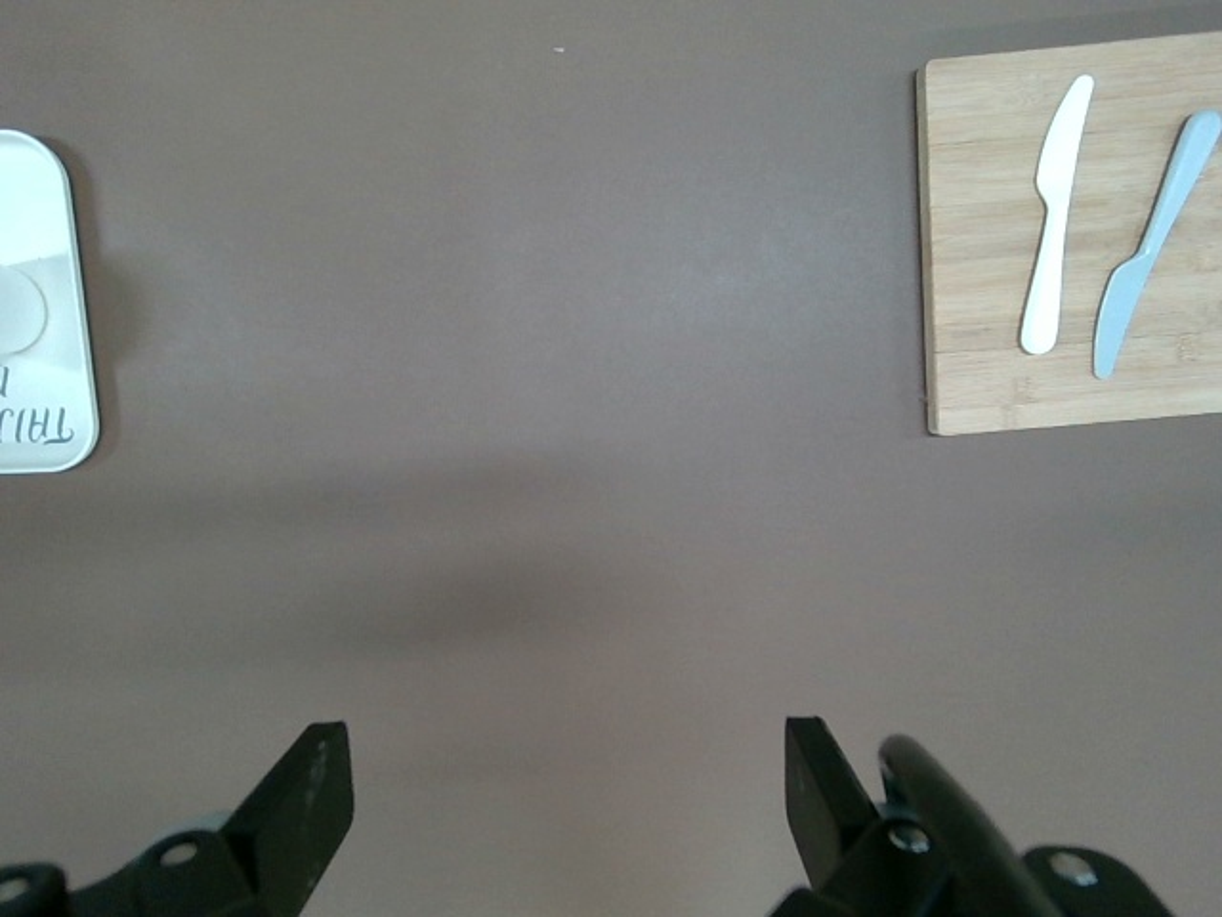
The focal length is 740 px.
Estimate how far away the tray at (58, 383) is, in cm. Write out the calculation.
Actual size ≈ 21.1 cm
Edges: (50, 149), (50, 472)
Size in pixels = 472 - 149 = 323 px
Depth = focal length · actual size / size in pixels = 740 · 21.1 / 323 = 48.3 cm
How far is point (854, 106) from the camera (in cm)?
47.7
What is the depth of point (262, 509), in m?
0.51
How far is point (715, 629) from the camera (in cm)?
52.4
